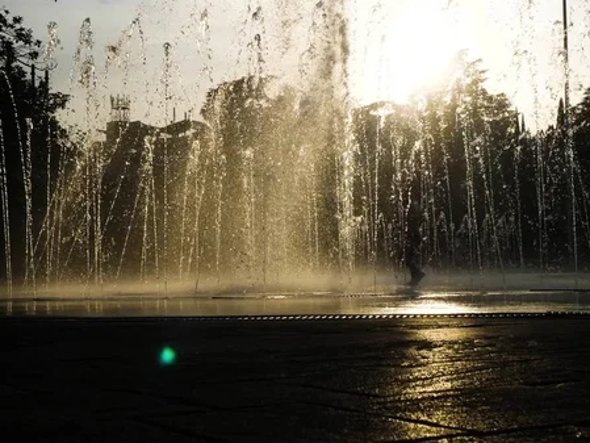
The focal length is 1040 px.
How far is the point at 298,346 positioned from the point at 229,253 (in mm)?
28850

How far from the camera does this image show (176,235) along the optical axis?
43.7 m

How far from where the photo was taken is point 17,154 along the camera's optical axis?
1491 inches

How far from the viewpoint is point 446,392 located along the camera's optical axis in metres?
6.37

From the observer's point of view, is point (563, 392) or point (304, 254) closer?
point (563, 392)

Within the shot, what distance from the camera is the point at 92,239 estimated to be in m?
44.1

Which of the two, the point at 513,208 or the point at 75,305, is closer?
the point at 75,305

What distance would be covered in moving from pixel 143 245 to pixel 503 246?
1681cm

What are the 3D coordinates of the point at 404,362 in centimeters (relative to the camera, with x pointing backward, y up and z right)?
(-800, -108, 84)

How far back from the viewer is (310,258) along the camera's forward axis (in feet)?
120

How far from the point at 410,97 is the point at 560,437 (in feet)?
198

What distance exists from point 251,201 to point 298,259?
399cm

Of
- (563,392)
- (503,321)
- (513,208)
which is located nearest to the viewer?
(563,392)

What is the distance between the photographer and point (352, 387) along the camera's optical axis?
669 cm

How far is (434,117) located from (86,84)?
34.1 meters

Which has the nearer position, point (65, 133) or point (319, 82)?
point (319, 82)

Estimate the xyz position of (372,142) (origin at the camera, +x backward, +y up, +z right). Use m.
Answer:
(-59.30, 4.49, 4.41)

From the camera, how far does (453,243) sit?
1811 inches

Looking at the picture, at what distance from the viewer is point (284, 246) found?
1435 inches

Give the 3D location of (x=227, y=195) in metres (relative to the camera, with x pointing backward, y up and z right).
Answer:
(-40.94, 1.03, -2.63)

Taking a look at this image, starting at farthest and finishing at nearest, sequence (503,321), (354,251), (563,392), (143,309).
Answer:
(354,251), (143,309), (503,321), (563,392)

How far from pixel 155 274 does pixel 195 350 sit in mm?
28612

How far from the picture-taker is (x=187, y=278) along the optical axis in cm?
3564
